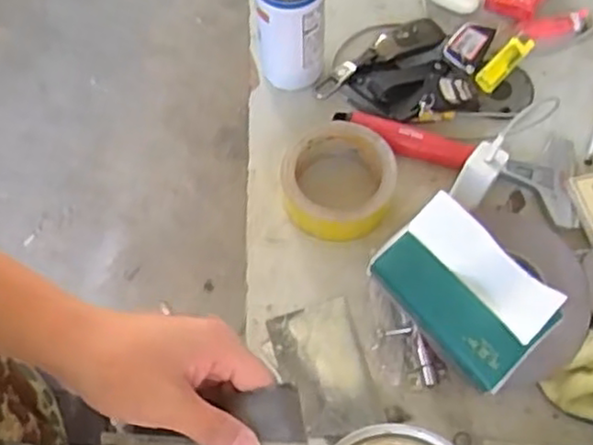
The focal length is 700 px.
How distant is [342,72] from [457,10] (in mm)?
154

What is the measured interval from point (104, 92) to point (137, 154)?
0.162 m

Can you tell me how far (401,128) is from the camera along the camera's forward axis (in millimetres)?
674

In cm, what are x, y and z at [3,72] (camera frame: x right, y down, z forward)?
(-67.9, -34.9, 161.5)

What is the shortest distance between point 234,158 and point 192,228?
0.180 meters

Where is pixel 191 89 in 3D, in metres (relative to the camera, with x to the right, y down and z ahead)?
(-0.248, -0.314, 1.646)

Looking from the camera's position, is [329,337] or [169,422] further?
[329,337]

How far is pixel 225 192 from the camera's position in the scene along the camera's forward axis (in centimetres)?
147.9

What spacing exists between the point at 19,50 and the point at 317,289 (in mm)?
1288

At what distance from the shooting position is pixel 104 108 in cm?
154.7

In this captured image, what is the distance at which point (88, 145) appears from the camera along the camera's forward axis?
1.532m

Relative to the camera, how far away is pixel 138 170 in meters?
1.520

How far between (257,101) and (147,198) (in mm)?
819

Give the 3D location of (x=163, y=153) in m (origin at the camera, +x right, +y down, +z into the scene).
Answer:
(-0.288, -0.150, 1.519)

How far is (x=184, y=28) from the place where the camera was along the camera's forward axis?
5.462 ft

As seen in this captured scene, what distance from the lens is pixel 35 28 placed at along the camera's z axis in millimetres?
1636

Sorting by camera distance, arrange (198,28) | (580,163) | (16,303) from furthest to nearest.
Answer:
(198,28) → (580,163) → (16,303)

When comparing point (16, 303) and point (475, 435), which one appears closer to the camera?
point (16, 303)

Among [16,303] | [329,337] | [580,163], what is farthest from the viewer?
[580,163]

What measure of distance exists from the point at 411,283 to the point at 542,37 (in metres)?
0.354

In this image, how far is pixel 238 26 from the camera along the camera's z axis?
1627mm

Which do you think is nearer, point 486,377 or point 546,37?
point 486,377

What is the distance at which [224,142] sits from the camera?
1600 millimetres
